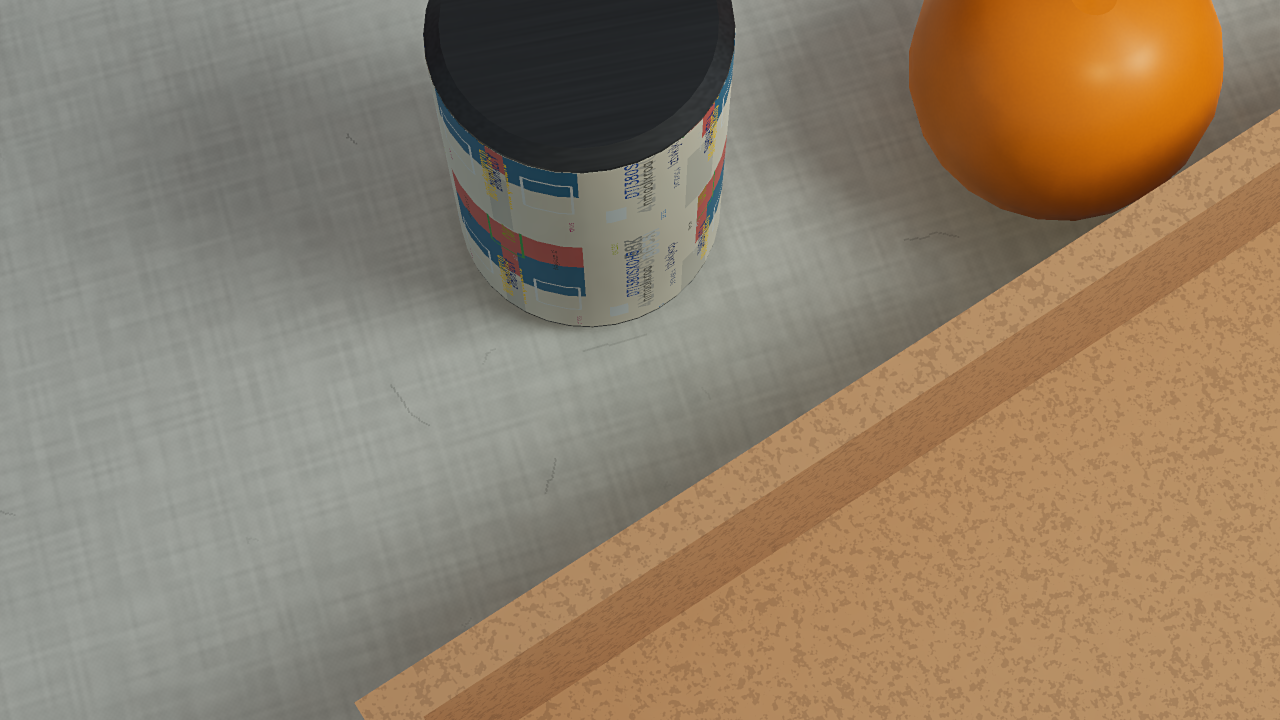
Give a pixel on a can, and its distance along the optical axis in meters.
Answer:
(584,145), 0.457 meters

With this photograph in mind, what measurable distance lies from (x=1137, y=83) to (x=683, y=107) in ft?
0.411

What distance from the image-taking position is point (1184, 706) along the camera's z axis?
1.706 feet

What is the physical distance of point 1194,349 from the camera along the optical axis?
55.4 cm

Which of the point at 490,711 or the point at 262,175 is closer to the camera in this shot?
the point at 490,711

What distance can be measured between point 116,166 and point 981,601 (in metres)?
0.275

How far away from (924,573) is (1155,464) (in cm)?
7.1

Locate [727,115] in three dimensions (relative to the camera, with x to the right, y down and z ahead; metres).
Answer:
(0.022, -0.061, 0.497)

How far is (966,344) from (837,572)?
0.281 feet

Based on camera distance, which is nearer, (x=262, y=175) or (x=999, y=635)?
(x=999, y=635)

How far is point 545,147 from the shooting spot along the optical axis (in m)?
0.457

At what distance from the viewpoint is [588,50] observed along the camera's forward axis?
465 mm

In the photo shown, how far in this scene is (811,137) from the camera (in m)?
0.579

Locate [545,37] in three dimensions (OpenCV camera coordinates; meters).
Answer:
(-0.022, -0.076, 0.466)

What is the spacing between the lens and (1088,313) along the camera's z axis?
51.2 cm

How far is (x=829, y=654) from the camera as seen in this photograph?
0.525 metres

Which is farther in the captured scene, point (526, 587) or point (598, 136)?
point (526, 587)

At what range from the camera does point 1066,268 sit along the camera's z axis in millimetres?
484
